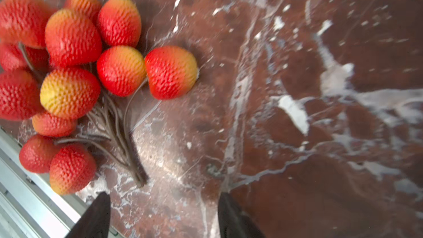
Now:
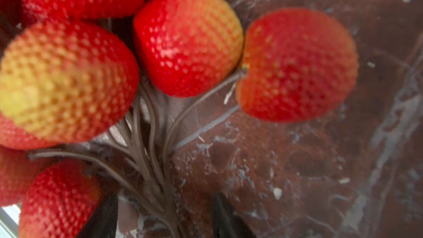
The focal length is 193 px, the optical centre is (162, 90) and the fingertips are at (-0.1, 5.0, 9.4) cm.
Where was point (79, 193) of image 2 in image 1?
[78, 153]
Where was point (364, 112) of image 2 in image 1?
[223, 90]
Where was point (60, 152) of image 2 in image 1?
[70, 139]
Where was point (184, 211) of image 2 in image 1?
[142, 167]
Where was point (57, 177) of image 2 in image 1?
[68, 148]
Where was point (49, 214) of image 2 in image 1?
[63, 163]
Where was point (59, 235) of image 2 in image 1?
[68, 173]
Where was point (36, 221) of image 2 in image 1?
[57, 167]
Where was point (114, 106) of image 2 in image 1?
[84, 97]
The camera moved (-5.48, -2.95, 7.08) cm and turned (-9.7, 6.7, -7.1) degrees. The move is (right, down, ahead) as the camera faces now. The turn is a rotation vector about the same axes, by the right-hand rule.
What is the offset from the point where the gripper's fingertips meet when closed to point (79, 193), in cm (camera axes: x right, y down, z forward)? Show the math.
In image 1: (78, 153)
Lens distortion: small
With the camera's turn undone = (78, 153) rotated by (9.7, -6.7, 7.1) degrees = (48, 109)
Disparity in y = 109 - 193 = -84 px
Pixels from centre = 109 - 90 = 19 px
Depth = (focal length · move down - pixels from centre · move ahead) / disparity = (193 · (-2.95) - 19 · 7.08) / (-84) = (-569.35 - 134.52) / (-84) = -703.87 / (-84) = 8.4 cm
Right of the camera ≈ -3.6 cm
Down from the camera ≈ 4.2 cm
Offset = (right, down, depth) - fingertips = (-3.6, 4.2, 8.4) - (-0.1, 5.0, 9.4) = (-3.5, -0.8, -1.0) cm
Between the fingers? maybe
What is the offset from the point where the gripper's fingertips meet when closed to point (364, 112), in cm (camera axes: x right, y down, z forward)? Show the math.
In image 1: (223, 90)
Lens distortion: small
With the camera's turn undone = (223, 90) rotated by (9.7, -6.7, 7.1) degrees = (201, 64)
Disparity in x = 201 - 364 = -163 px
Pixels from centre = 201 - 162 = 39 px
Depth = (focal length · move right - pixels from centre · move ahead) / disparity = (193 · (-5.48) - 39 · 7.08) / (-163) = (-1057.64 - 276.12) / (-163) = -1333.76 / (-163) = 8.2 cm
Right of the camera = (x - centre x) · depth / focal length = (364 - 162) · 8.2 / 193 = 8.6 cm
Down from the camera = (y - centre y) · depth / focal length = (112 - 90) · 8.2 / 193 = 0.9 cm
Offset = (right, down, depth) - fingertips = (8.6, 0.9, 8.2) - (-0.1, 5.0, 9.4) = (8.7, -4.1, -1.2) cm
Between the fingers? no
